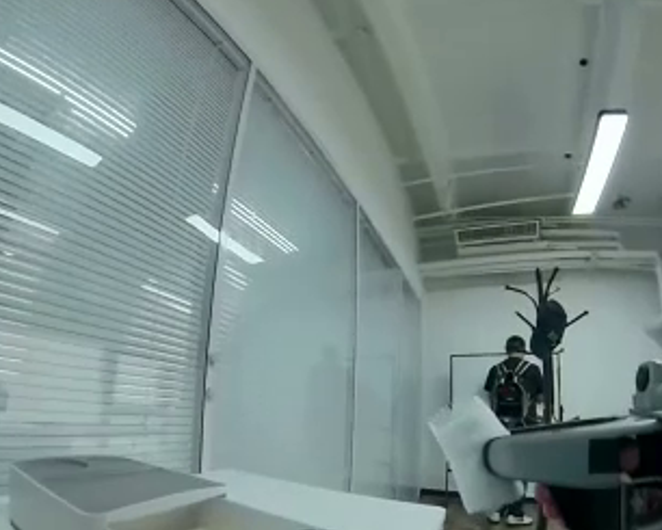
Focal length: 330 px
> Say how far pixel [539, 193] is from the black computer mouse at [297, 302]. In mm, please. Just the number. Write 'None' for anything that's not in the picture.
None
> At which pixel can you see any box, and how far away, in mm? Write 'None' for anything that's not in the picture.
[111, 511], 193 millimeters
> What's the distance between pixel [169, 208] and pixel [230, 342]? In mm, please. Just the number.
411
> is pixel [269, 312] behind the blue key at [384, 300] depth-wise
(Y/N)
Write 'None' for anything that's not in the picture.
None
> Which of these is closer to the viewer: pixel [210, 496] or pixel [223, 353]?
pixel [210, 496]
